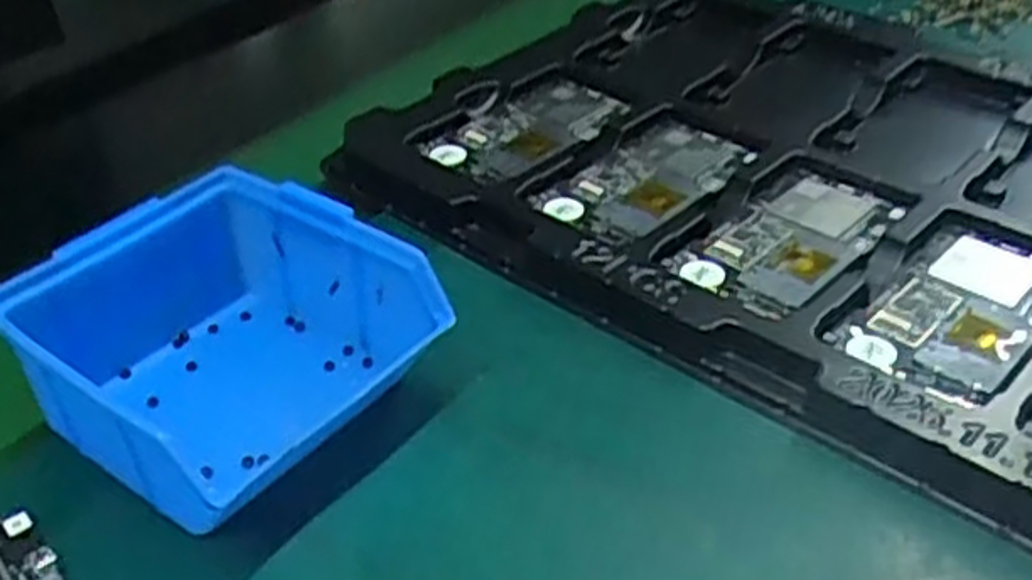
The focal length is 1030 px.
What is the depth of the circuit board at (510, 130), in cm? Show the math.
Endpoints: (441, 165), (610, 95)
Real span ≈ 10.3 cm
Apparent span = √((610 - 441)² + (165 - 95)²) = 183 px
Distance = focal length × real span / apparent span = 1030 × 10.3 / 183 = 58.0 cm
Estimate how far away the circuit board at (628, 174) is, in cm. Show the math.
Endpoints: (529, 202), (755, 155)
Real span ≈ 12.0 cm
Apparent span = √((755 - 529)² + (202 - 155)²) = 231 px
Distance = focal length × real span / apparent span = 1030 × 12.0 / 231 = 53.5 cm
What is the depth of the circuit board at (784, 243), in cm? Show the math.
Endpoints: (663, 264), (906, 209)
Real span ≈ 11.8 cm
Apparent span = √((906 - 663)² + (264 - 209)²) = 249 px
Distance = focal length × real span / apparent span = 1030 × 11.8 / 249 = 48.8 cm
